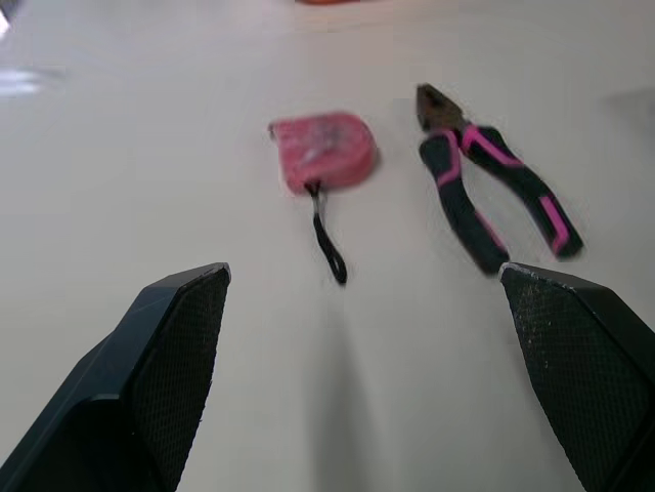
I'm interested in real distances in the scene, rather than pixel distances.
Euclidean pixel (427,250)–pixel (295,400)	95 millimetres
point-to-point distance pixel (521,180)–pixel (322,425)	158 millimetres
deeper of pixel (300,404) and pixel (521,180)	pixel (521,180)
